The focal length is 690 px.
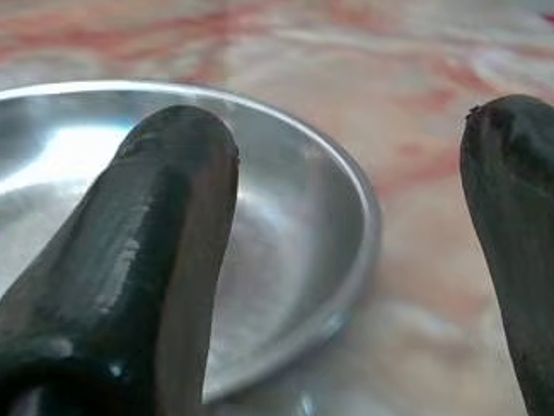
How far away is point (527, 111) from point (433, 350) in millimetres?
161

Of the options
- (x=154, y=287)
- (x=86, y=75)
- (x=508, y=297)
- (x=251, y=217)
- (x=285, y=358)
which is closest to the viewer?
(x=154, y=287)

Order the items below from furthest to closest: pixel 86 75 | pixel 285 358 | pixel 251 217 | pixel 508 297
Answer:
pixel 86 75
pixel 251 217
pixel 285 358
pixel 508 297

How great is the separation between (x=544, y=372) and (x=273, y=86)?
0.368 meters

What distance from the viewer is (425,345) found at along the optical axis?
23.5 centimetres

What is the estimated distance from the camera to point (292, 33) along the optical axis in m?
0.516

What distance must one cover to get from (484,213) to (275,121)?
203 mm

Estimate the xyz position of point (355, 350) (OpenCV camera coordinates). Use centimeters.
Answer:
(2.7, 4.8, 23.3)

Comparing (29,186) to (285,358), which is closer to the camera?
(285,358)

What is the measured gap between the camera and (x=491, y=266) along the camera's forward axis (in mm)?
95

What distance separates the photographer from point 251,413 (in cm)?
21.2

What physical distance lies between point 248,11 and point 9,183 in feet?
1.046

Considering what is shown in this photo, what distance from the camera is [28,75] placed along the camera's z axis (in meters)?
0.426

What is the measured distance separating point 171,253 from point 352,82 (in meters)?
0.386

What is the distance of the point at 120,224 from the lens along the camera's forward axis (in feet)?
0.214

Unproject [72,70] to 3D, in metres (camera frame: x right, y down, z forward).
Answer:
(-0.126, -0.085, 0.437)

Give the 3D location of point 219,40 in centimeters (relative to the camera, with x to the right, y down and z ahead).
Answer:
(-4.1, -11.9, 49.3)

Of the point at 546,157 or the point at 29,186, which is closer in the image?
the point at 546,157

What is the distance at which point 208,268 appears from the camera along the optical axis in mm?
79

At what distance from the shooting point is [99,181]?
0.074 m

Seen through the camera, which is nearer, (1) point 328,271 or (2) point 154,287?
(2) point 154,287

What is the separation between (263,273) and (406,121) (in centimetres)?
17.2

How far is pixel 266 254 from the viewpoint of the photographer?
26.1 centimetres
